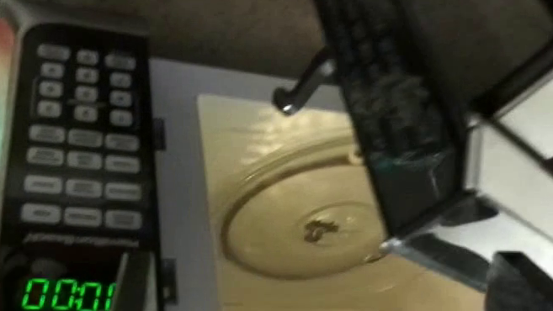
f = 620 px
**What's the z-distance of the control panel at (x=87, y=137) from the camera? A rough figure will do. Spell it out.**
thirty-one centimetres

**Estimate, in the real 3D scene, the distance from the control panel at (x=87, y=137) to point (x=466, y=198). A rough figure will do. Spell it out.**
twenty-one centimetres

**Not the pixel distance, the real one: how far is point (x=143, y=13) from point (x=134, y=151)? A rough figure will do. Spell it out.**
fourteen centimetres

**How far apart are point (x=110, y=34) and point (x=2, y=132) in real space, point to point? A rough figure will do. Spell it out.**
ten centimetres

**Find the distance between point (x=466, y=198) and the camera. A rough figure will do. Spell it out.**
fifteen centimetres

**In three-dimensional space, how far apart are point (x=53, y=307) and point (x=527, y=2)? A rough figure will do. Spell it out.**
twenty centimetres

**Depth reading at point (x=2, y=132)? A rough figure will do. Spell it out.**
twenty-nine centimetres

